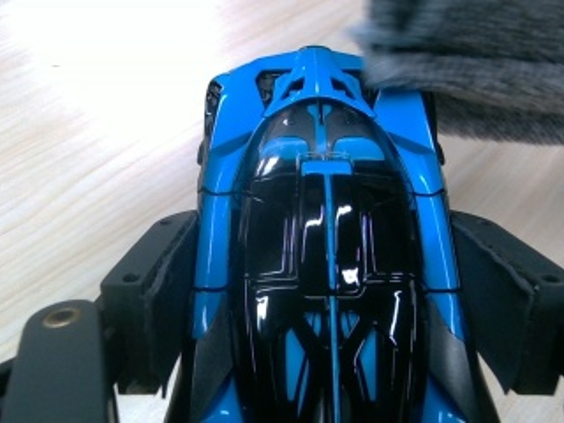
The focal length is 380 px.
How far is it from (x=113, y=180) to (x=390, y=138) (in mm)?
164

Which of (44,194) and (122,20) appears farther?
(122,20)

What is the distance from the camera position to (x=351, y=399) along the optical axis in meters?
0.065

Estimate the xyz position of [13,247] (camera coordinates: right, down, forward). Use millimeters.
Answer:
(-131, 18, 185)

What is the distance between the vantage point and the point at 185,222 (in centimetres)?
8.5

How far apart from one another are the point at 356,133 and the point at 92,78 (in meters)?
0.226

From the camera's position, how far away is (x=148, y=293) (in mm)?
64

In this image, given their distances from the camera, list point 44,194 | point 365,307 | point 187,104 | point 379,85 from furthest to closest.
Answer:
1. point 187,104
2. point 44,194
3. point 379,85
4. point 365,307

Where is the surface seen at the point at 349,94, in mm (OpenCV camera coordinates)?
(18, -31, 101)

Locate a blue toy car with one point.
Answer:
(323, 221)

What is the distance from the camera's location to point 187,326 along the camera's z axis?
7.8 centimetres

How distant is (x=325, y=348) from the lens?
6.7cm

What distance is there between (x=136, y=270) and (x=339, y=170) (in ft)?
0.147

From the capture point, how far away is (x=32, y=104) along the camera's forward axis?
9.35 inches

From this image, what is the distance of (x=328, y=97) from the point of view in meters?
0.098

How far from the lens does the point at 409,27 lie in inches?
4.09

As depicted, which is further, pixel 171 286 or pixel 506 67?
pixel 506 67

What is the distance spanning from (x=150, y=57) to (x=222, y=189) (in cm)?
21.6
